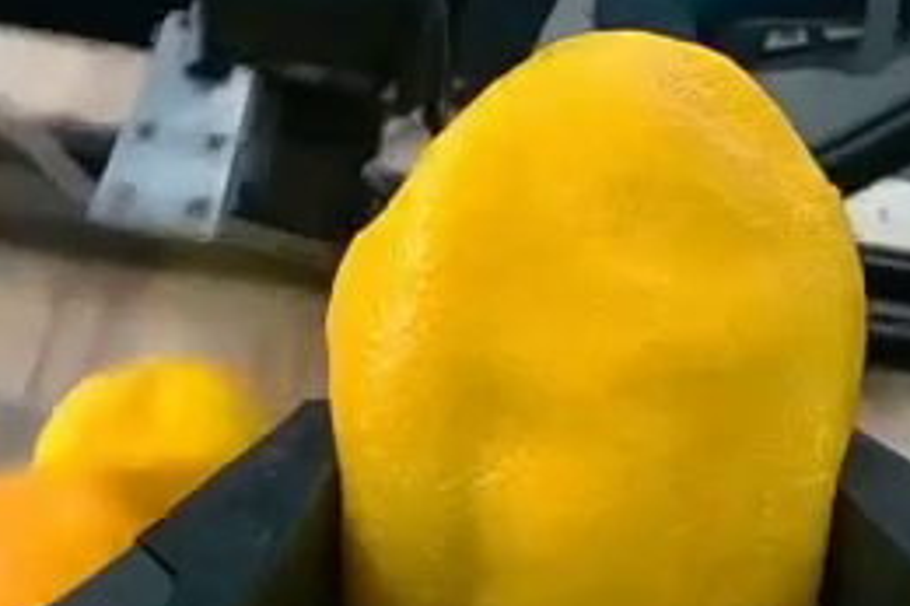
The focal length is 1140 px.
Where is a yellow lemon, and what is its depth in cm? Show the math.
Position in the image: (596, 306)
Edges: (342, 452), (852, 413)
Size in the image = sqrt((852 - 342)^2 + (452 - 413)^2) = 511 px
Real size: about 3.9 cm
Distance from the camera = focal length * real size / size in the image = 1140 * 3.9 / 511 = 8.7 cm
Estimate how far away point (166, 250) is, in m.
0.462
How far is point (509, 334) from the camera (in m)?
0.086
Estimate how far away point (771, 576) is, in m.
0.084
